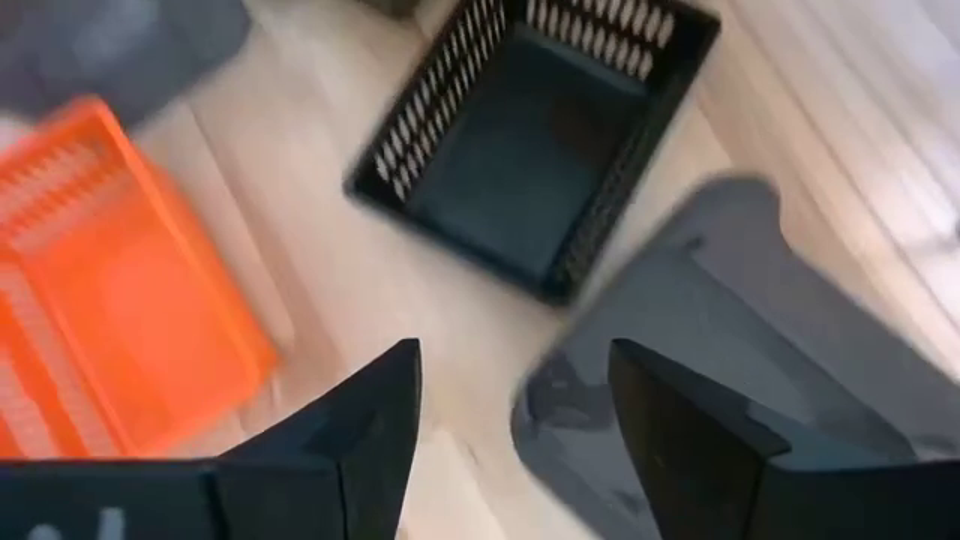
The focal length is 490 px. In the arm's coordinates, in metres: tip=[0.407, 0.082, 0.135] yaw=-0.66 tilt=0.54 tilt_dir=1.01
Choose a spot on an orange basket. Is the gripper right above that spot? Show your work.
Orange basket: pixel (138, 354)
Spot straight below the gripper: (516, 359)
Offset right in the picture ≈ -0.199 m
Offset up in the picture ≈ 0.001 m
Picture right, in the arm's axes = (cos(yaw), sin(yaw)) = (cos(-0.66), sin(-0.66)) = (0.790, -0.613)
Picture up, in the arm's axes = (-sin(yaw), cos(yaw)) = (0.613, 0.790)
Move = offset right × picture right + offset up × picture up = -0.199 × (0.790, -0.613) + 0.001 × (0.613, 0.790) = (-0.157, 0.123) m
Goal = tip + move = (0.407, 0.082) + (-0.157, 0.123) = (0.250, 0.205) m
Length of the move = √((-0.157)² + 0.123²) = 0.199 m
Lined up (within 0.02 m)? 0.199 ≥ 0.02, so no
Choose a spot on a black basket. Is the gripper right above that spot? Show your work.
Black basket: pixel (504, 159)
Spot straight below the gripper: (516, 359)
Offset right in the picture ≈ -0.006 m
Offset up in the picture ≈ 0.107 m
Picture right, in the arm's axes = (cos(yaw), sin(yaw)) = (cos(-0.66), sin(-0.66)) = (0.790, -0.613)
Picture up, in the arm's axes = (-sin(yaw), cos(yaw)) = (0.613, 0.790)
Move = offset right × picture right + offset up × picture up = -0.006 × (0.790, -0.613) + 0.107 × (0.613, 0.790) = (0.061, 0.088) m
Goal = tip + move = (0.407, 0.082) + (0.061, 0.088) = (0.468, 0.170) m
Length of the move = √(0.061² + 0.088²) = 0.107 m
Lined up (within 0.02 m)? 0.107 ≥ 0.02, so no
